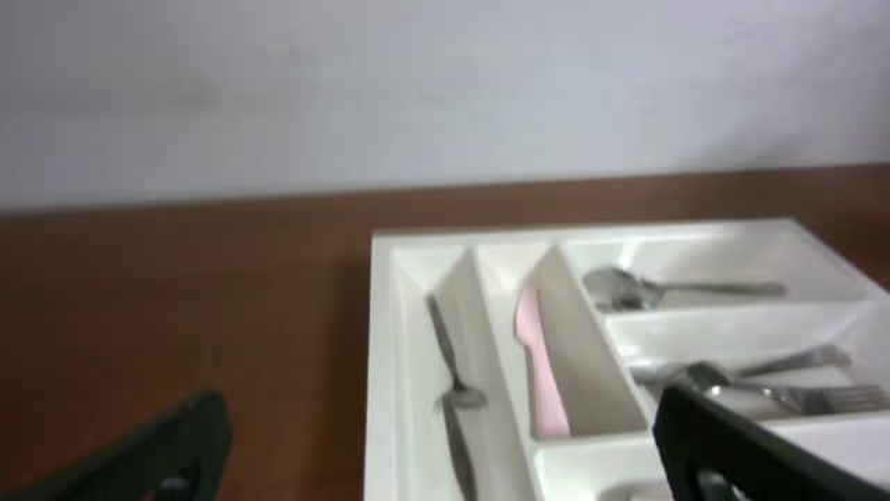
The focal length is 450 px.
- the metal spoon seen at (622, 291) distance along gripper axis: 11.7in
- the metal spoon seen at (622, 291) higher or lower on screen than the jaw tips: higher
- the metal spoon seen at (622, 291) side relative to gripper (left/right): right
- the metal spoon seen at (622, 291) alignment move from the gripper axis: 6.6in right and 5.9in down
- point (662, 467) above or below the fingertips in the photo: below
